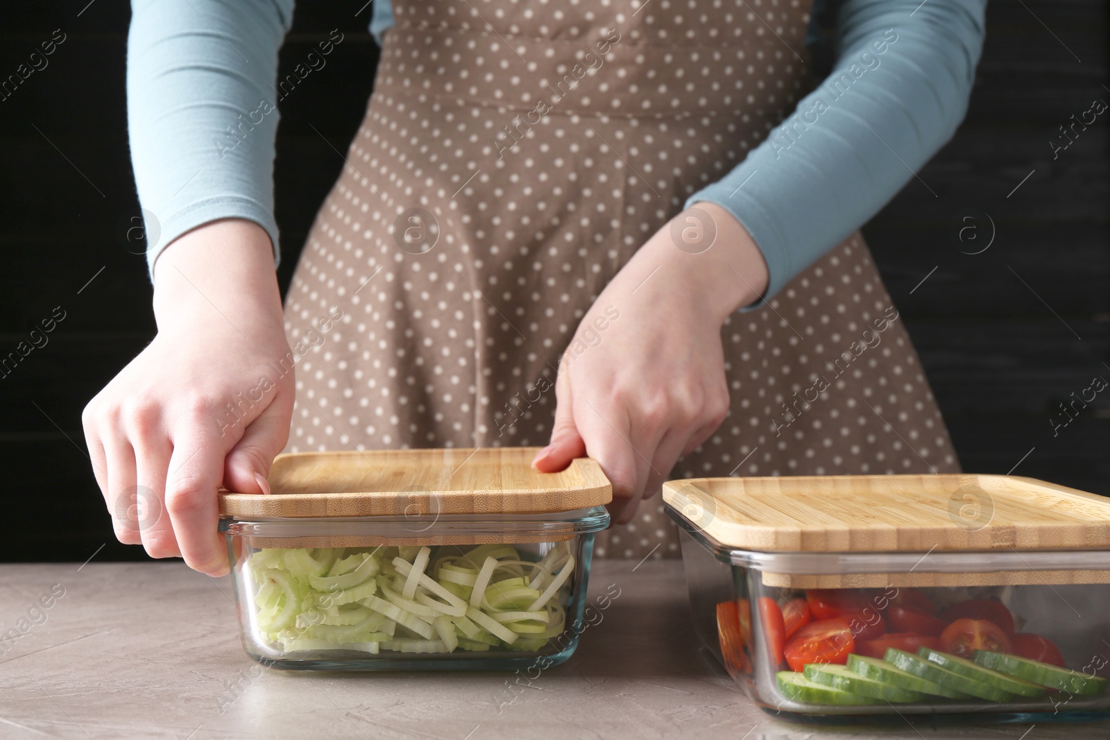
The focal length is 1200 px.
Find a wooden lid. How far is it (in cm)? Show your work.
Pixel: (420, 484)
Edges: (220, 494), (606, 480)
Size in the image = √((606 − 220)² + (494 − 480)²) = 386 px
Physical size ≈ 19.0 cm
Distance = focal length × physical size ÷ size in the image = 1200 × 19.0 ÷ 386 = 59.1 cm
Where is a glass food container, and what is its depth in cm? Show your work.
Pixel: (413, 560)
Edges: (233, 567), (590, 551)
Size in the image = √((590 − 233)² + (567 − 551)²) = 357 px
Physical size ≈ 15.2 cm
Distance = focal length × physical size ÷ size in the image = 1200 × 15.2 ÷ 357 = 51.1 cm
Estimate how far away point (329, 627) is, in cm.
51.5
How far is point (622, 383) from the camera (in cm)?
62.7
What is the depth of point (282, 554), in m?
0.51
